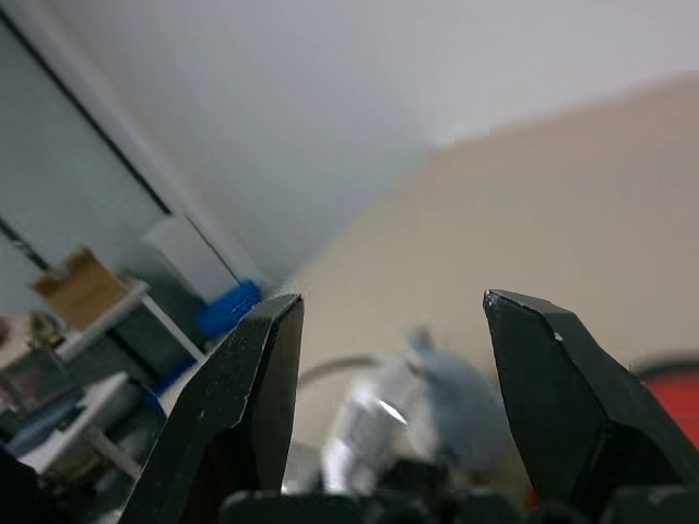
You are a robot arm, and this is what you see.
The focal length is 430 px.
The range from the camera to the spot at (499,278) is 444 millimeters.
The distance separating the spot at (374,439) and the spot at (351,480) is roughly 26 millimeters.
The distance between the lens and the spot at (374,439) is 244 millimeters.
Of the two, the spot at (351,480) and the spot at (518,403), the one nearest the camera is the spot at (518,403).
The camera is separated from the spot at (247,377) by 66 millimeters.
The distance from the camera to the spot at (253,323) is 78 millimeters.
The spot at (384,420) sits 250 millimeters from the camera.
